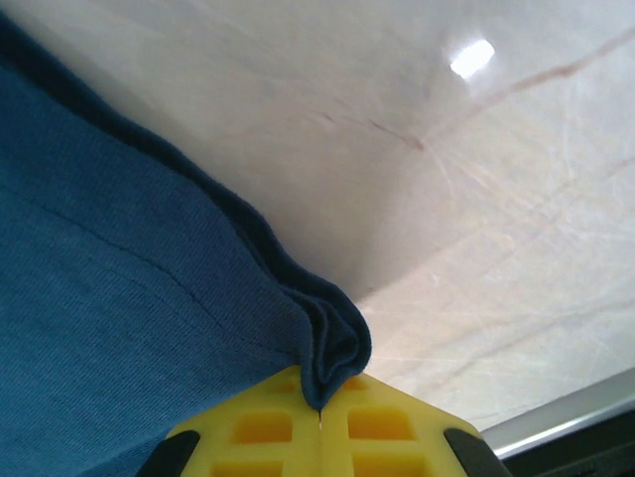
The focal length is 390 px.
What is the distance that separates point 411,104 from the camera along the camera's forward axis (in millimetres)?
69

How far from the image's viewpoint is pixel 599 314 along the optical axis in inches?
4.38

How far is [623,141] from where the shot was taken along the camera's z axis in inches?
3.04

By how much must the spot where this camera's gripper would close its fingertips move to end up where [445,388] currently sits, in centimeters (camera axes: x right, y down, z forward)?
(4.3, 1.4, 3.6)

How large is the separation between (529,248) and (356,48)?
2.50 inches

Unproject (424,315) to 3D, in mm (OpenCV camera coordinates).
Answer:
(30, 20, 105)

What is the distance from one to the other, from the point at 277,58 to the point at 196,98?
15 millimetres

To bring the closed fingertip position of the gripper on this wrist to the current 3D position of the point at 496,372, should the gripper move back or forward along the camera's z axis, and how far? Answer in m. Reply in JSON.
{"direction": "forward", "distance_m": 0.033}

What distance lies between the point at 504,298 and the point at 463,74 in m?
0.06

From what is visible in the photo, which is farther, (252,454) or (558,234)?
(558,234)

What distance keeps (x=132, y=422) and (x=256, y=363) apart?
0.04m

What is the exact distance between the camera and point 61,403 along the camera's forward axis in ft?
0.34

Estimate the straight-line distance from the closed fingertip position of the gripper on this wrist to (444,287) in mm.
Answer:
40

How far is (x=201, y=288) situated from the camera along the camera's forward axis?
3.33 inches

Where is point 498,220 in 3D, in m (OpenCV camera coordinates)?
(0.041, -0.004, 0.087)

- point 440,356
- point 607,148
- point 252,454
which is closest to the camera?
point 252,454

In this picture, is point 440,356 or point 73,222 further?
point 440,356

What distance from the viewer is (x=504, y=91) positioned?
0.07 meters

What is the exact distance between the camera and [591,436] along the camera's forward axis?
157 mm

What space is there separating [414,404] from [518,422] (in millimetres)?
108

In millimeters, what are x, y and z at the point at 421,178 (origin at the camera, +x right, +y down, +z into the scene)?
(22, -12, 79)

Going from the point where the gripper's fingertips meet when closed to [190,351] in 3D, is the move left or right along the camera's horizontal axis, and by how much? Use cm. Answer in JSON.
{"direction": "left", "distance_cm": 3.1}

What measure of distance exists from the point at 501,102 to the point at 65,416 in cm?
13.1

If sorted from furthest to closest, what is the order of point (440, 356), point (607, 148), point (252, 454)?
1. point (440, 356)
2. point (607, 148)
3. point (252, 454)

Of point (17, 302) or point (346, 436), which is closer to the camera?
point (346, 436)

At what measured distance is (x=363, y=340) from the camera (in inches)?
3.53

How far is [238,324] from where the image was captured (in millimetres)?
89
